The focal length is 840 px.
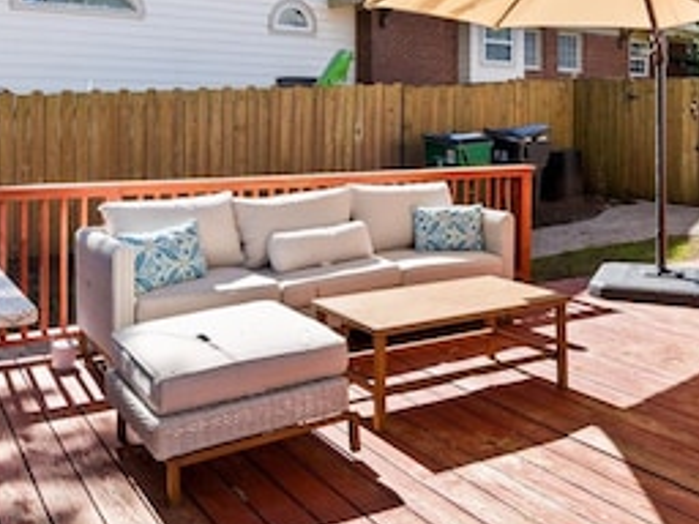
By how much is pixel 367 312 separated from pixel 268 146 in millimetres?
5795

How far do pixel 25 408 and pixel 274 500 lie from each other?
1581mm

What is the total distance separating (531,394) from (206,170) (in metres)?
5.59

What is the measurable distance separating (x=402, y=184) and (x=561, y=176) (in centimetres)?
555

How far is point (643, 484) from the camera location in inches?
123

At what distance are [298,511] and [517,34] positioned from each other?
12768mm

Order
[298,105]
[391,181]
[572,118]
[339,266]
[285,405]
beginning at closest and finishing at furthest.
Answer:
[285,405]
[339,266]
[391,181]
[298,105]
[572,118]

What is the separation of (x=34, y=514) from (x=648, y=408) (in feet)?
8.50

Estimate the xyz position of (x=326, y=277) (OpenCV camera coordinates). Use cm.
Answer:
(-12, 7, 469)

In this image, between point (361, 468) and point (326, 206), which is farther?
point (326, 206)

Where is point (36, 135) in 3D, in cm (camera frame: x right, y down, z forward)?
(-292, -121, 790)

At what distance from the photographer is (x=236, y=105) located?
8997mm

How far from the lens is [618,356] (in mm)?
4635

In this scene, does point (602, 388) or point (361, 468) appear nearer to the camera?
point (361, 468)

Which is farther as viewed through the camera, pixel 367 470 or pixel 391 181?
pixel 391 181

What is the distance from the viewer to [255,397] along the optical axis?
316 cm

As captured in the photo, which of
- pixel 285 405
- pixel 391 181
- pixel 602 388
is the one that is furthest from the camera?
pixel 391 181

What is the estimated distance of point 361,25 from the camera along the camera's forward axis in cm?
1251

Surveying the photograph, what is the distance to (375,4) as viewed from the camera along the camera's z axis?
5.37 metres

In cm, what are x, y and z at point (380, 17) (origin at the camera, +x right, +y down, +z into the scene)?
(48, -373, 1249)

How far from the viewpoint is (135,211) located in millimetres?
4538

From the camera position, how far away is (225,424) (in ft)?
10.1

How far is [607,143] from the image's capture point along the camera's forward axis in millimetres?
11996
